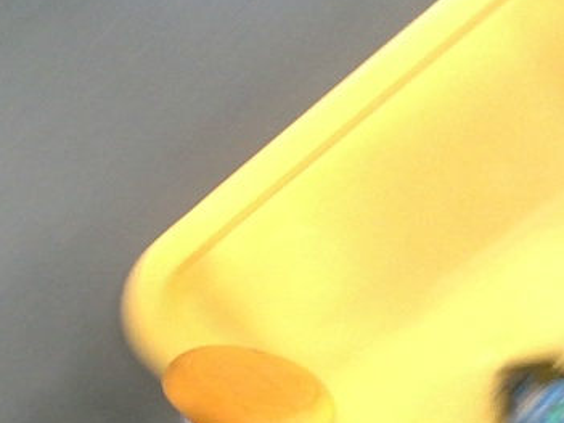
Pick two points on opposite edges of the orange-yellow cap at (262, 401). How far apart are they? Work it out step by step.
Physical size ≈ 3.8 cm
Edge pixels: (163, 377), (332, 419)
Size in the image = sqrt((332 - 163)^2 + (419 - 377)^2) = 174 px
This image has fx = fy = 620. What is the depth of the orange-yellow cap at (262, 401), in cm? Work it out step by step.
Depth = focal length * physical size / size in the image = 620 * 3.8 / 174 = 13.5 cm
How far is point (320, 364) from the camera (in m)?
0.309
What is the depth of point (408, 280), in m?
0.298
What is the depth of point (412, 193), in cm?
28.4
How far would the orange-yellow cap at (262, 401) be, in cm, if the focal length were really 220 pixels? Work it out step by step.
Depth = focal length * physical size / size in the image = 220 * 3.8 / 174 = 4.8 cm
